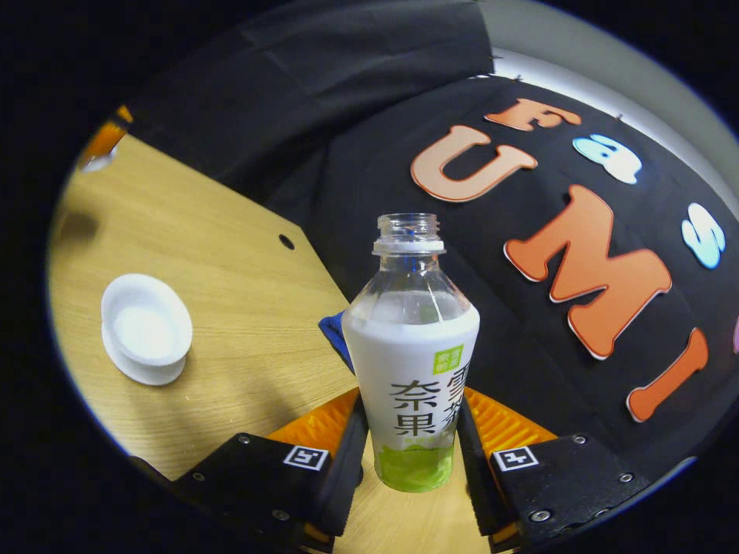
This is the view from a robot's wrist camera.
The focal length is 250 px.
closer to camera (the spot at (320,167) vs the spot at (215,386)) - The spot at (215,386)
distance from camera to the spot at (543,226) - 39 centimeters
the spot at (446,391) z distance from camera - 8 centimeters
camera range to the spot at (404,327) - 8 centimeters
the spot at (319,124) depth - 68 centimeters
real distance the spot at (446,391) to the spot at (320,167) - 84 centimeters
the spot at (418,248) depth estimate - 9 centimeters
